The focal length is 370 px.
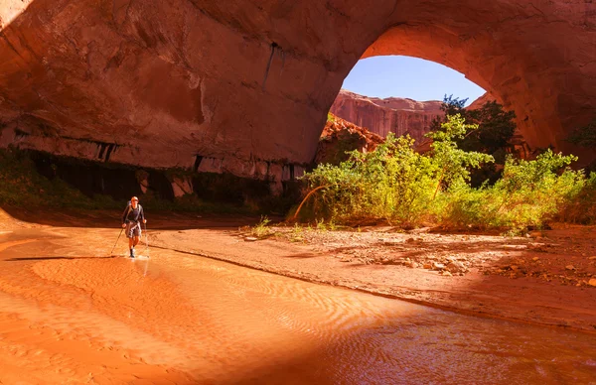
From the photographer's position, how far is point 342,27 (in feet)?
65.5

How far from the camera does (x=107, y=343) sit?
258 centimetres

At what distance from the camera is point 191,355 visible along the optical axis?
8.13 feet

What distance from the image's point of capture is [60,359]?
2.26 metres

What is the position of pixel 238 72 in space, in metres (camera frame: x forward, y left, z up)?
(17.25, 2.72, 5.51)

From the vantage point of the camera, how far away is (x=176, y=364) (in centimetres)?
233

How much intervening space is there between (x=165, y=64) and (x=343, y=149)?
429 inches

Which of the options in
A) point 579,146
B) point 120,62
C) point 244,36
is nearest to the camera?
point 120,62

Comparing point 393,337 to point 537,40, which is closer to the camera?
point 393,337

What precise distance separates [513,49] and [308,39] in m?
11.9

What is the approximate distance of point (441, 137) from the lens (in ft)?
35.3

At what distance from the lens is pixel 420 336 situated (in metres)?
2.98

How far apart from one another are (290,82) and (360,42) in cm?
518

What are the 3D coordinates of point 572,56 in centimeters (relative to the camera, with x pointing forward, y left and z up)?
(1981, -1452, 722)

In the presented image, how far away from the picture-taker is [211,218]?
639 inches

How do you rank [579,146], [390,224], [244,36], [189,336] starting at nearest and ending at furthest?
[189,336] < [390,224] < [244,36] < [579,146]

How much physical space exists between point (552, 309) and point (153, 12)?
15440 millimetres

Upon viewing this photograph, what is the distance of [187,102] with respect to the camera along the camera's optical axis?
16.2 metres

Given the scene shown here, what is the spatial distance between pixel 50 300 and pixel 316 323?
2577 millimetres

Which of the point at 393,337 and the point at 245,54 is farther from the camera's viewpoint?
the point at 245,54

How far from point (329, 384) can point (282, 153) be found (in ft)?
59.9

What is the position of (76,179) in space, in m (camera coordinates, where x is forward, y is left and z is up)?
(14.64, 8.63, 0.52)

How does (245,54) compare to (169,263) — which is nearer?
(169,263)
